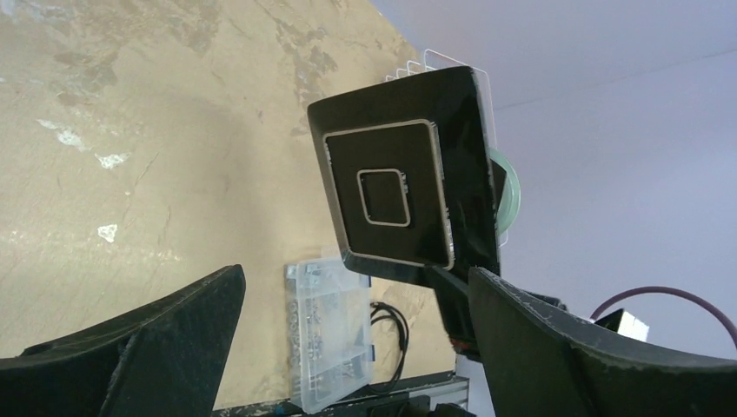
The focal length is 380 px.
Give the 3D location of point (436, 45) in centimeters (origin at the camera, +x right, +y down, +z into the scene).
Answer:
(14.3, -37.1, 84.1)

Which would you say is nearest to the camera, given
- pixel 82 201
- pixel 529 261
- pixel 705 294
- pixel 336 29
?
pixel 82 201

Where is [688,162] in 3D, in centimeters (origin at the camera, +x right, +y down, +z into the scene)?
(65.3, -10.0, 76.7)

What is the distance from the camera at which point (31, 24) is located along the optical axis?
0.324 metres

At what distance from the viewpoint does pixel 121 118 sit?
1.223ft

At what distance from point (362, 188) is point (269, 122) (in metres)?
0.224

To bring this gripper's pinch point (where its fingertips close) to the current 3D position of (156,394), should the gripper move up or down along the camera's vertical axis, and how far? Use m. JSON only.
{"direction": "down", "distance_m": 0.019}

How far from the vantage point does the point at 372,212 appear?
14.55 inches

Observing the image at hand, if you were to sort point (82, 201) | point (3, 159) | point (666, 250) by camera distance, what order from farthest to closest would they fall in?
1. point (666, 250)
2. point (82, 201)
3. point (3, 159)

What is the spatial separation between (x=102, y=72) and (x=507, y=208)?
2.082ft

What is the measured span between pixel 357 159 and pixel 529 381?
284mm

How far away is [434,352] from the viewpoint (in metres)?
0.821

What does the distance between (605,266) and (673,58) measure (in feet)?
1.546

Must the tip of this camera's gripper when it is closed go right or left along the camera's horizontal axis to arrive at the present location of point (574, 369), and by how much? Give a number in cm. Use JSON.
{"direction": "right", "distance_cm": 4.5}

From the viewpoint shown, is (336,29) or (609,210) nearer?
(336,29)

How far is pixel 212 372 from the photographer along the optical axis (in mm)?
118

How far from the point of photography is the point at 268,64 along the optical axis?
20.57 inches

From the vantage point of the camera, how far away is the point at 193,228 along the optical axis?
42.3 cm

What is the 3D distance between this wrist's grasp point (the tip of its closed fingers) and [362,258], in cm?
25.6

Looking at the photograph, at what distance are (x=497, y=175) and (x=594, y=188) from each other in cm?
36.8

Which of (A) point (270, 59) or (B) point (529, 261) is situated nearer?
(A) point (270, 59)

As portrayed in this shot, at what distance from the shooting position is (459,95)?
27.1 cm

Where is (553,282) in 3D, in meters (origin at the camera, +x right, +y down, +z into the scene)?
(0.418, 0.169, 0.866)

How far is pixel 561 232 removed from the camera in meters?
0.884

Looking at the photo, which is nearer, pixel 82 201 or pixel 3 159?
pixel 3 159

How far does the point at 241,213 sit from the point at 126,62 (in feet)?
0.656

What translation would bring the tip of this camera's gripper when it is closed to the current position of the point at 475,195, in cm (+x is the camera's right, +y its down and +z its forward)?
(8.8, -3.6, 14.8)
